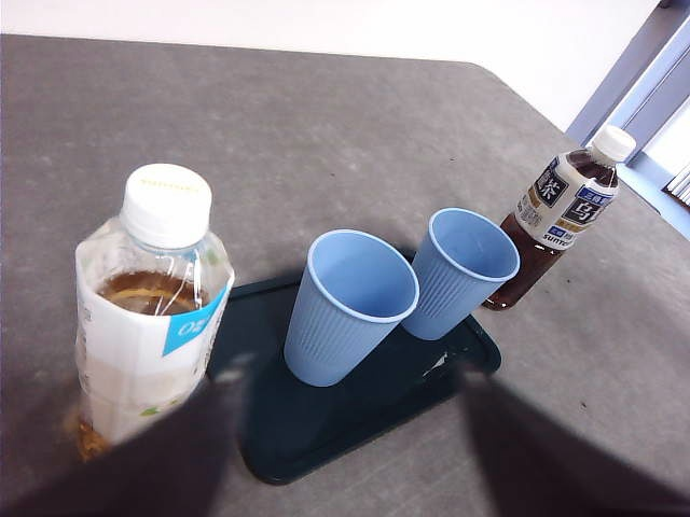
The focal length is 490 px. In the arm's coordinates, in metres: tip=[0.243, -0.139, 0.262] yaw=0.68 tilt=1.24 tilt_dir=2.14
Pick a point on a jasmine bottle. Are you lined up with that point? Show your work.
Jasmine bottle: at (152, 303)
Where the gripper would land if lowered straight down: below the picture
Gap right in the picture ≈ -0.065 m
Gap up in the picture ≈ 0.061 m
Picture right, in the arm's axes = (cos(yaw), sin(yaw)) = (cos(0.68), sin(0.68)) = (0.778, 0.629)
Picture up, in the arm's axes = (-sin(yaw), cos(yaw)) = (-0.629, 0.778)
Move = gap right · picture right + gap up · picture up = -0.065 · (0.778, 0.629) + 0.061 · (-0.629, 0.778) = (-0.089, 0.007) m
Target = tip + move = (0.243, -0.139) + (-0.089, 0.007) = (0.154, -0.132) m
Length of the move = √((-0.089)² + 0.007²) = 0.089 m
Lined up (within 0.02 m)? 0.089 ≥ 0.02, so no
